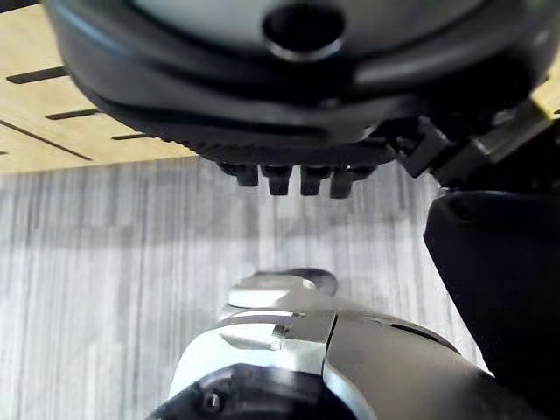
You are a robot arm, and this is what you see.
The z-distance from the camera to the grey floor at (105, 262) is 0.687 meters.
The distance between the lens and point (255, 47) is 0.043 meters.
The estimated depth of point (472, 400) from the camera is 0.075 meters.
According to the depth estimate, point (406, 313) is 0.599 meters from the camera.
